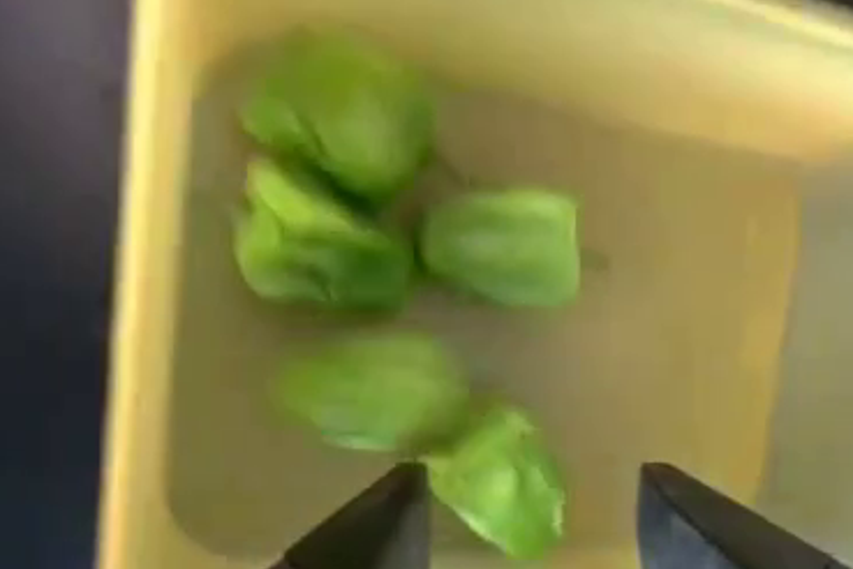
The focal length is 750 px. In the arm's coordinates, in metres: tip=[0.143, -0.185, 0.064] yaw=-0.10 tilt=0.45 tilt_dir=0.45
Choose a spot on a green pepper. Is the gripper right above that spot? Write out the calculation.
Green pepper: at (493, 473)
Spot straight below the gripper: (443, 444)
Error right in the image: about 0.009 m
Error up in the image: about -0.005 m
Image right, in the arm's axes = (cos(yaw), sin(yaw)) = (cos(-0.10), sin(-0.10)) = (0.995, -0.100)
Image up, in the arm's axes = (-sin(yaw), cos(yaw)) = (0.100, 0.995)
Move = error right * image right + error up * image up = 0.009 * (0.995, -0.100) + (-0.005) * (0.100, 0.995) = (0.008, -0.006) m
Goal = tip + move = (0.143, -0.185) + (0.008, -0.006) = (0.151, -0.191) m
Distance to move = sqrt(0.008^2 + (-0.006)^2) = 0.010 m
Lined up (within 0.02 m)? 0.010 < 0.02, so yes
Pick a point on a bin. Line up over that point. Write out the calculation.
Bin: at (817, 165)
Spot straight below the gripper: (443, 444)
Error right in the image: about 0.110 m
Error up in the image: about 0.062 m
Image right, in the arm's axes = (cos(yaw), sin(yaw)) = (cos(-0.10), sin(-0.10)) = (0.995, -0.100)
Image up, in the arm's axes = (-sin(yaw), cos(yaw)) = (0.100, 0.995)
Move = error right * image right + error up * image up = 0.110 * (0.995, -0.100) + 0.062 * (0.100, 0.995) = (0.116, 0.051) m
Goal = tip + move = (0.143, -0.185) + (0.116, 0.051) = (0.259, -0.134) m
Distance to move = sqrt(0.116^2 + 0.051^2) = 0.127 m
Lined up already (within 0.02 m)? 0.127 >= 0.02, so no
